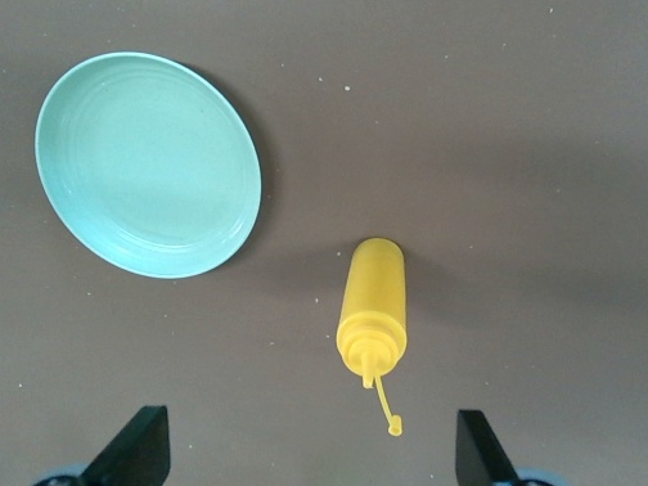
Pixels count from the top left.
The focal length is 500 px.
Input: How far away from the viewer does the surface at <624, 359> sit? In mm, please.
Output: 468 millimetres
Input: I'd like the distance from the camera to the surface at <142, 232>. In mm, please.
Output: 484 millimetres
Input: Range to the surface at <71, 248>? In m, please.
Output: 0.510 metres
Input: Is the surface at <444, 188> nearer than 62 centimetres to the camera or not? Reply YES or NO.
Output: YES
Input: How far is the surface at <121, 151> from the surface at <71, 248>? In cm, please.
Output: 12.7 centimetres
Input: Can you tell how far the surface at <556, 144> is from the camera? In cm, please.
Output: 39.6 centimetres
